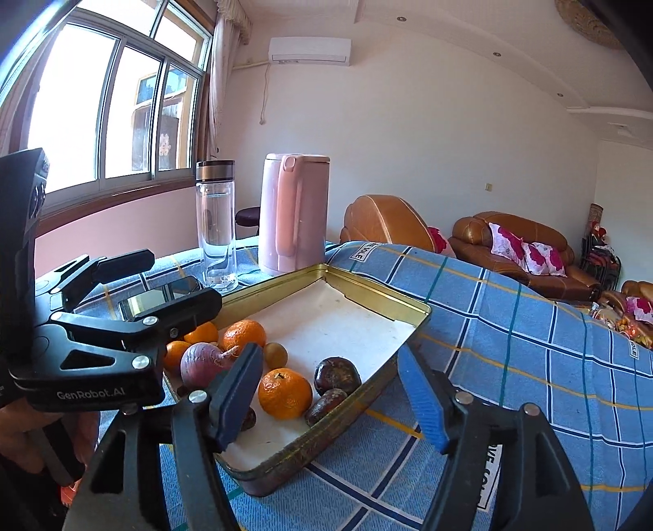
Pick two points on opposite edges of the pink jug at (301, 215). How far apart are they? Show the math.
True size ≈ 12.4 cm
Edges: (260, 213), (326, 217)
Apparent size = √((326 - 260)² + (217 - 213)²) = 66 px
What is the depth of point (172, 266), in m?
0.408
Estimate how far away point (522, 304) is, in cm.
32.6
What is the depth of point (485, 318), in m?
0.341
